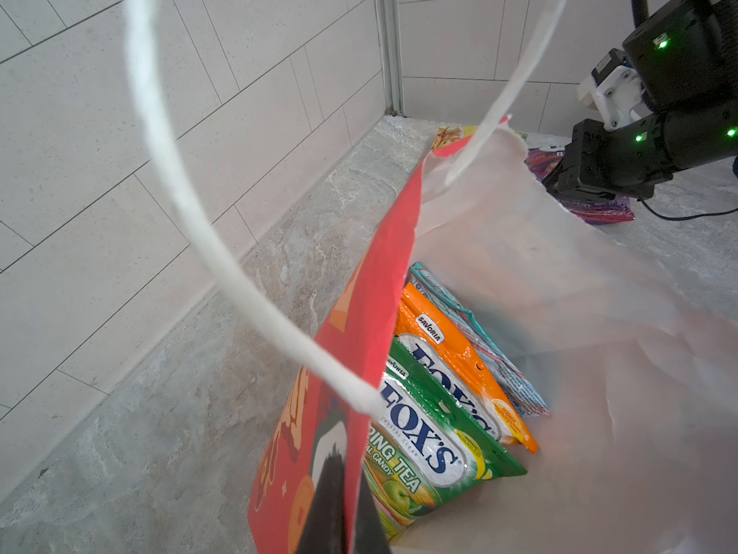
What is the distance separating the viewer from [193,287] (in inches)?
19.90

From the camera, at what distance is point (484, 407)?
0.254 m

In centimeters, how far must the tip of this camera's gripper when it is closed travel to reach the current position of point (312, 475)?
1.5

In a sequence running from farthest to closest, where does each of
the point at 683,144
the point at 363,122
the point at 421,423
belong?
the point at 363,122 → the point at 683,144 → the point at 421,423

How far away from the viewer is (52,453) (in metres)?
0.366

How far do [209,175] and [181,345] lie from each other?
253 millimetres

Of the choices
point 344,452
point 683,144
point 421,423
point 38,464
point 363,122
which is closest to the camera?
point 344,452

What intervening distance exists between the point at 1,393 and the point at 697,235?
0.892m

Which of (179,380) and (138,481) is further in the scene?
(179,380)

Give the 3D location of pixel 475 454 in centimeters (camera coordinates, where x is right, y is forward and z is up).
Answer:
(8.2, 24.6, -13.1)

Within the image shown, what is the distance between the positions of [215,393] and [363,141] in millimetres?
557

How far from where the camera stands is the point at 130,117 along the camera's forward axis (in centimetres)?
37.4

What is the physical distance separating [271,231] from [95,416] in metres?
0.372

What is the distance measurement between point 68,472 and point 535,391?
0.557 metres

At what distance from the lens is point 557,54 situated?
598 mm

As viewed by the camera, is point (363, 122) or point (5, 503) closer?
point (5, 503)

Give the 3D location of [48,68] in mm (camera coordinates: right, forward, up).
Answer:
(-339, 302, 206)

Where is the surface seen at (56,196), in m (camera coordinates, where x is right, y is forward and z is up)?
(-0.374, 0.337, 0.090)

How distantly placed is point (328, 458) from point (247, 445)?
31.8 centimetres

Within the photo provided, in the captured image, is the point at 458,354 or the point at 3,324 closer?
the point at 458,354

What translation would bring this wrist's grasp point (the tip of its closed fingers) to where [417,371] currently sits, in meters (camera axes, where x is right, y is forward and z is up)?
(0.047, 0.157, -0.016)

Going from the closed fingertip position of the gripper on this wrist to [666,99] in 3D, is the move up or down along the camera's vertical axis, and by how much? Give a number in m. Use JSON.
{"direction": "up", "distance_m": 0.201}

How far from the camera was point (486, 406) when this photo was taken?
10.03 inches

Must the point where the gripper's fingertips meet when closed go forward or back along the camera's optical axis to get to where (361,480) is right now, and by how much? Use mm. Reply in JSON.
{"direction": "back", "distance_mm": 20}

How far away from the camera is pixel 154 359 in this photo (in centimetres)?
43.4

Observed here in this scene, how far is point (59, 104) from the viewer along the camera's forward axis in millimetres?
316

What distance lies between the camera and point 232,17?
0.434 metres
